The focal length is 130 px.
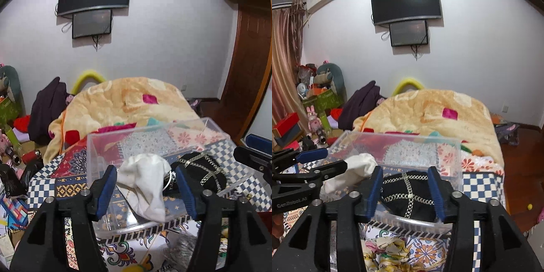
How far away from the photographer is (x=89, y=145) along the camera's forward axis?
0.196 m

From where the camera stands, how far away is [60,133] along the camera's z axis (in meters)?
0.508

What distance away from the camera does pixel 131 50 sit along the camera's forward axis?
47.32 inches

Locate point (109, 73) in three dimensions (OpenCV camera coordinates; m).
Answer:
(-0.318, -0.700, 1.315)

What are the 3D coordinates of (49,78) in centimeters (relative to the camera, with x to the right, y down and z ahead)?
(-99.4, -64.1, 109.7)

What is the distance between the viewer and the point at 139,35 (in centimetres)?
109.3

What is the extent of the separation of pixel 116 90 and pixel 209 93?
1916mm

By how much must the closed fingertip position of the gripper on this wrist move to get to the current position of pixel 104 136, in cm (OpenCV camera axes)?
(-6.6, -3.3, 9.0)

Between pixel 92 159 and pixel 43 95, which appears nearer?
pixel 92 159

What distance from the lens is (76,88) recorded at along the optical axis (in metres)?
1.280

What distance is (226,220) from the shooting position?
0.149 m

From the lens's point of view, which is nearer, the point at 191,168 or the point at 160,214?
the point at 160,214

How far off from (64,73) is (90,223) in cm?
152.0

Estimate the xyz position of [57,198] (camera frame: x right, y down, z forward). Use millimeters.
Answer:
(-155, 121, 195)

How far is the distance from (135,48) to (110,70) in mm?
363

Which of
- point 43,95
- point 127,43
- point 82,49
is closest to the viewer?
point 43,95

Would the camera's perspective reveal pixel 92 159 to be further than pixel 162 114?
No

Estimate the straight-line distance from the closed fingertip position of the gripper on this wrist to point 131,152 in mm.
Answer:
133

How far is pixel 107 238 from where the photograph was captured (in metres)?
0.151

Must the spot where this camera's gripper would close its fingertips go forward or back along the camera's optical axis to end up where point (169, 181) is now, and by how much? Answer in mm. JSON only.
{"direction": "forward", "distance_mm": 49}

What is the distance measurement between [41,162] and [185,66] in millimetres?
1850

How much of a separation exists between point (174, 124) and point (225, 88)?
89.71 inches

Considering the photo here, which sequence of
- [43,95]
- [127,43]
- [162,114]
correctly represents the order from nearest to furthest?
[162,114] → [43,95] → [127,43]

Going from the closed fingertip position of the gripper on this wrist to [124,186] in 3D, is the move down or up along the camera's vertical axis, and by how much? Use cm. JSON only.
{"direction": "down", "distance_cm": 5.0}

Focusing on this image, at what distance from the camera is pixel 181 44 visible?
4.079 ft

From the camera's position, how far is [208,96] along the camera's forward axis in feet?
6.332

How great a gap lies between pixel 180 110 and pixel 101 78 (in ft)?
3.406
